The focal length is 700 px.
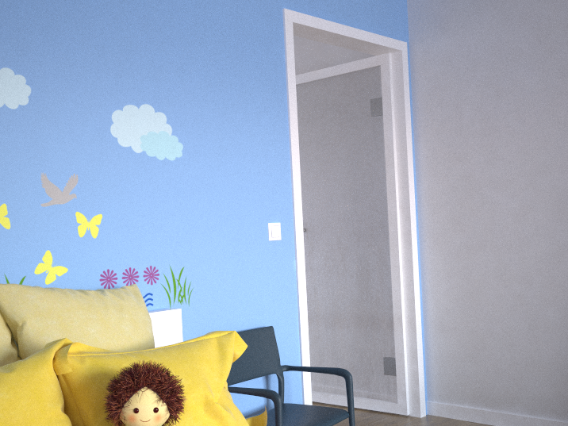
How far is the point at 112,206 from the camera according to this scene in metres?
2.57

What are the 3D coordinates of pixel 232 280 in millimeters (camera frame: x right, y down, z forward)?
(-222, 288, 2988)

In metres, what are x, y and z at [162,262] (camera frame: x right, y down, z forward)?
(-0.48, 0.19, 2.72)

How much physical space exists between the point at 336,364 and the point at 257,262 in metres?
1.47

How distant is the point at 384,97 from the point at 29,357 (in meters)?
2.85

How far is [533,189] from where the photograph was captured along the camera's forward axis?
3.64 m

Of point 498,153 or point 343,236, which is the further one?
point 343,236

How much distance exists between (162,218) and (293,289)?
0.82m

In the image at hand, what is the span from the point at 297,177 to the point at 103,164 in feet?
3.48

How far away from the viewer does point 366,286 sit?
4.18 m

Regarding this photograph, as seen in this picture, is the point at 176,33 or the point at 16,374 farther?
the point at 176,33

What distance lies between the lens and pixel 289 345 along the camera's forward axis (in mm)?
3226

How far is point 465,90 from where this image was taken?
3.88 metres

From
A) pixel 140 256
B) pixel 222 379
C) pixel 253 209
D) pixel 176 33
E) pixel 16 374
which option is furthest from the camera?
pixel 253 209

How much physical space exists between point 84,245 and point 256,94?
44.1 inches

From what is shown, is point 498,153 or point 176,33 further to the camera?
point 498,153

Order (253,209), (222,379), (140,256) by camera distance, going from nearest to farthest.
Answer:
(222,379)
(140,256)
(253,209)

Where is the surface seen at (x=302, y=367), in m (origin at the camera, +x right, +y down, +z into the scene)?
(0.08, 0.67, 3.02)

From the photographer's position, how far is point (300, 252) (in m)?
3.30

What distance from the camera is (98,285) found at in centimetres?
250

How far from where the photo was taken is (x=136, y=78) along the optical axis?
268 centimetres

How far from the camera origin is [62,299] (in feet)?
6.80

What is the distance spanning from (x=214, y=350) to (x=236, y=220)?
39.6 inches
